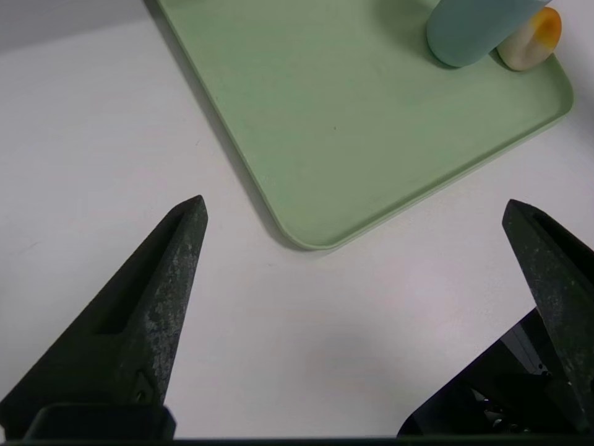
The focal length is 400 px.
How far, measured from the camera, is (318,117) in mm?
335

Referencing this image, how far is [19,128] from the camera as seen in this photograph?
0.273 meters

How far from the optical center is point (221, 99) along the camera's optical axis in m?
0.315

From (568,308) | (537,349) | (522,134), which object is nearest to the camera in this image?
(568,308)

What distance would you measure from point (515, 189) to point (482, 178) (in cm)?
4.1

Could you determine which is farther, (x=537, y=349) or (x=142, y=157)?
(x=537, y=349)

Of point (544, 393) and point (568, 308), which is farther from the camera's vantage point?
point (544, 393)

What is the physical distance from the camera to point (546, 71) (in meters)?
0.430

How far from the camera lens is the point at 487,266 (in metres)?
0.349

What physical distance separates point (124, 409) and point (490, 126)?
1.348ft

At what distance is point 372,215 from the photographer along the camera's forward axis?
0.327 m

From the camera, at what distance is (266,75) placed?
0.331 meters

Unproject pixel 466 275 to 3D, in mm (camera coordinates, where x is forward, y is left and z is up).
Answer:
(340, -149, -46)

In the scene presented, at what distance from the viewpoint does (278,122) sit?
0.324 metres

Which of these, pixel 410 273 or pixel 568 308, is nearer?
pixel 568 308

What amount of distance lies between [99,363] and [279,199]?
0.243 m

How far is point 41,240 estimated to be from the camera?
0.856 feet

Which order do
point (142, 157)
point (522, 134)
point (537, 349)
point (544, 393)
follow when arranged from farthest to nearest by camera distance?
point (537, 349) > point (522, 134) > point (544, 393) > point (142, 157)

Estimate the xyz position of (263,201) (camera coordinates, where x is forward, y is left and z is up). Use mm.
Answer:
(305, 24, 17)

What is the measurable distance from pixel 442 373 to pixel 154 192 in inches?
10.25

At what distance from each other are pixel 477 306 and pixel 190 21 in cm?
33.6

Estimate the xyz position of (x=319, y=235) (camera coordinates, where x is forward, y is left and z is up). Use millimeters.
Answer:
(310, -18, -9)

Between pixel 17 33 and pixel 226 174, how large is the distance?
0.170 m
